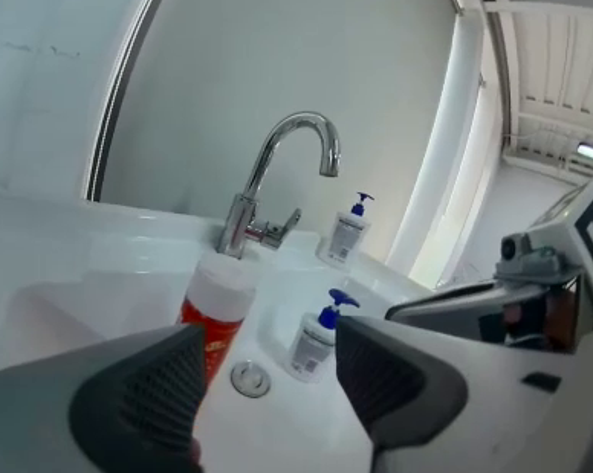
(1) Locate a blue pump with one point.
Solution: (318,336)
(2) how far is it the white cap at pixel (214,302) to point (81,66)
Use centimeters.
Solution: ~33.2 cm
(3) Guess how far point (486,200) is from the lens. Use centimeters.
Solution: ~256.8 cm
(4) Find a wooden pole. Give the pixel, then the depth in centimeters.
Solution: no wooden pole in this image
(5) How far does the camera sit from point (124,290) in centimeters?
Solution: ~23.6 cm
